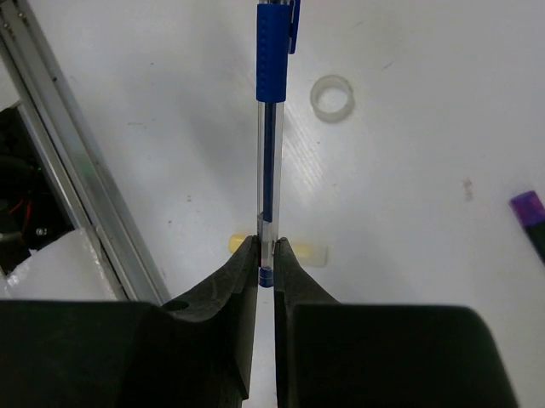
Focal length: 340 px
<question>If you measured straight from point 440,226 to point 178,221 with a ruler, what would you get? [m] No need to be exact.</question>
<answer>0.32 metres</answer>
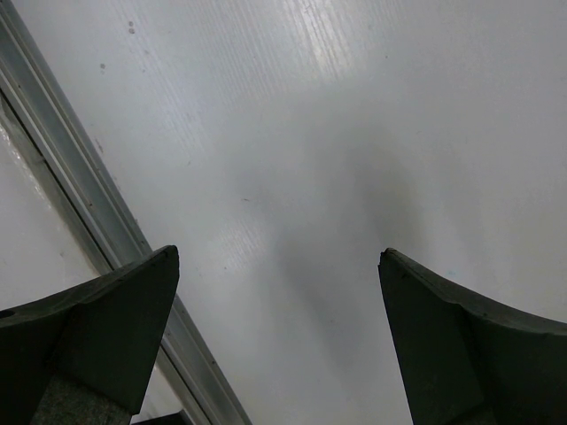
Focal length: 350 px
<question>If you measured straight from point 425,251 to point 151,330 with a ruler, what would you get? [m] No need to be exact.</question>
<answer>0.25 metres</answer>
